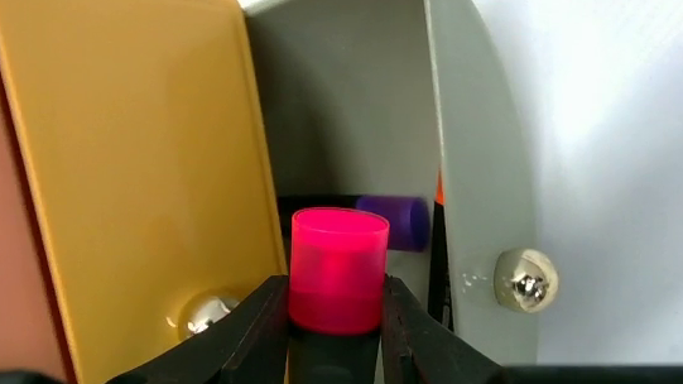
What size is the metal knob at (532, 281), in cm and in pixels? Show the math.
Real span ≈ 2.1 cm
Edges: (494, 281), (558, 281)
Span in the image = 558 - 494 = 64 px
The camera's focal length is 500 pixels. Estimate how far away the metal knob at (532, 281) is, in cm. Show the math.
Distance = focal length · real span / span in the image = 500 · 2.1 / 64 = 16.4 cm
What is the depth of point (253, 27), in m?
0.182
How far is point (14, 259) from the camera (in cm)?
13.0
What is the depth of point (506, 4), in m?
0.210
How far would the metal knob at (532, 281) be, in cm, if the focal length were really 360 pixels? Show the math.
Distance = focal length · real span / span in the image = 360 · 2.1 / 64 = 11.8 cm
